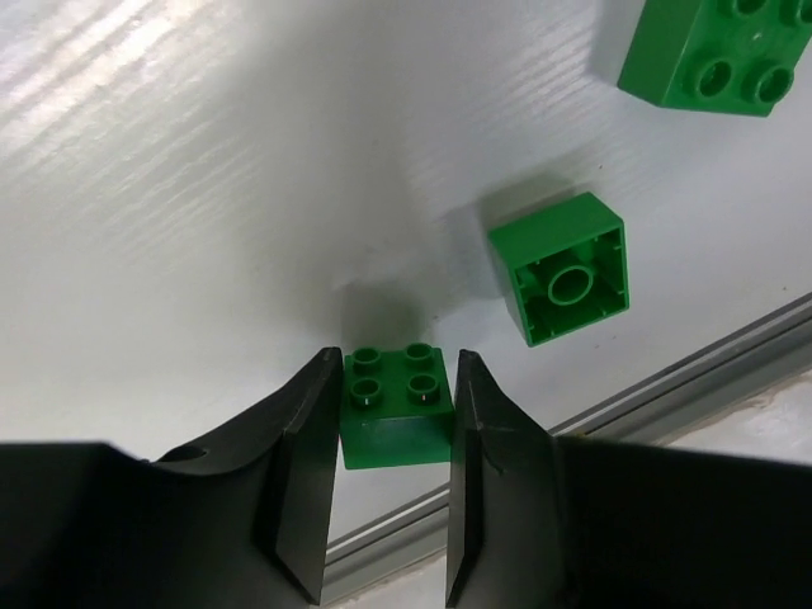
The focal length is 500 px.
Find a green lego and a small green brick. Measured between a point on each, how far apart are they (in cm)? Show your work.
Green lego: pixel (562, 254), depth: about 13.6 cm
Small green brick: pixel (376, 438), depth: about 12.0 cm
Gap across the image: about 6.8 cm
Depth gap = 13.6 - 12.0 = 1.6 cm
Straight-line distance = sqrt(gap across the image^2 + depth gap^2) = sqrt(6.8^2 + 1.6^2) = 7.0 cm
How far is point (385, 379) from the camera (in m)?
0.13
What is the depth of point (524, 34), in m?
0.12
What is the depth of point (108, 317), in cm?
13.9
